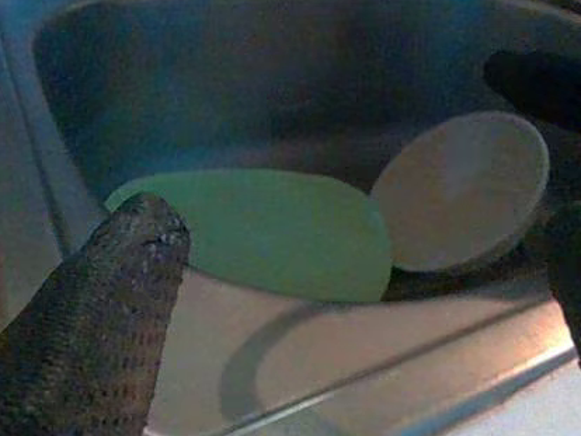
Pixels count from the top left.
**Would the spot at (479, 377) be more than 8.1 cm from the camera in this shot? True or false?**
true

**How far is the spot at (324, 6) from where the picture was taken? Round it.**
48 cm

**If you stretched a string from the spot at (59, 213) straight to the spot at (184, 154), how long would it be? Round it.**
28 cm

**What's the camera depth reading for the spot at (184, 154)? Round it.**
49 cm

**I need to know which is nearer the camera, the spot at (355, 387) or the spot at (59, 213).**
the spot at (355, 387)

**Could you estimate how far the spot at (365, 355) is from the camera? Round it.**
16 cm

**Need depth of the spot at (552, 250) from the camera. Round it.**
10 cm

